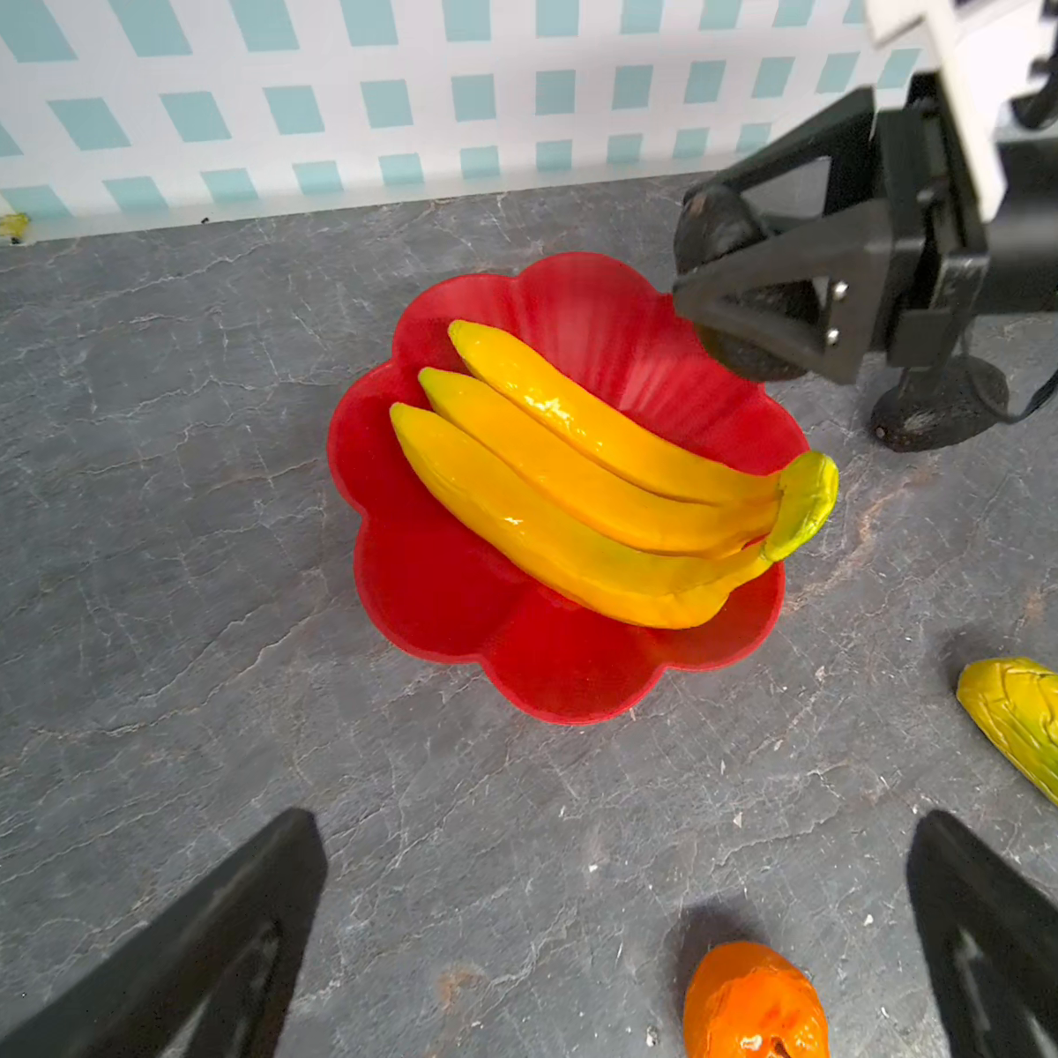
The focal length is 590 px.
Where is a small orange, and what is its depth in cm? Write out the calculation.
Location: (752, 1001)
Edge pixels: (686, 999), (818, 999)
Size in the image = 818 - 686 = 132 px
True size ≈ 5.5 cm
Depth = focal length · true size / size in the image = 590 · 5.5 / 132 = 24.6 cm
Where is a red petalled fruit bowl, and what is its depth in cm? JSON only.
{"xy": [452, 604], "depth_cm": 29.8}
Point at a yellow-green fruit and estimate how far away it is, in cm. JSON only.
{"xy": [1052, 729], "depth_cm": 29.7}
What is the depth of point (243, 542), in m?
0.33
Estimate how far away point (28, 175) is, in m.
0.39
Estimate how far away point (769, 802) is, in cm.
30.9
